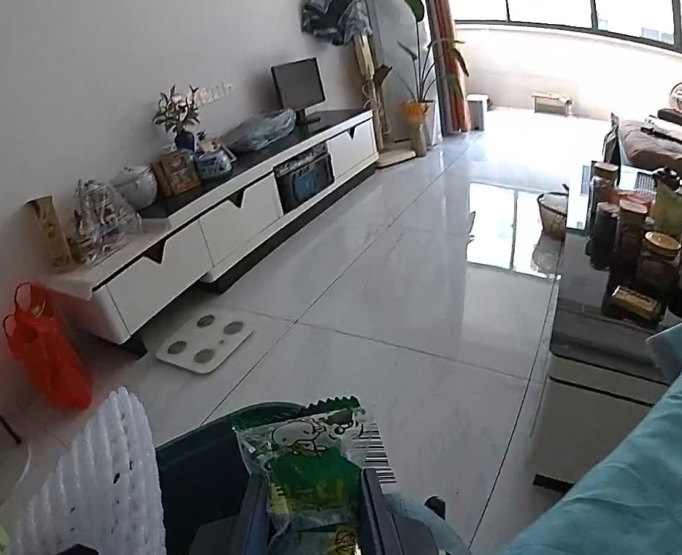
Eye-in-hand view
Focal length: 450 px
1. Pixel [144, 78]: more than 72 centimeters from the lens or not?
Yes.
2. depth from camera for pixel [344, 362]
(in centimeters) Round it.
137
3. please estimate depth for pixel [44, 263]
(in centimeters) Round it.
146
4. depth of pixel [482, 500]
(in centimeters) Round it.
89
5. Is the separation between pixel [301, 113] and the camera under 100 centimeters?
No.
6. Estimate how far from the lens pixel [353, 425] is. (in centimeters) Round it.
13
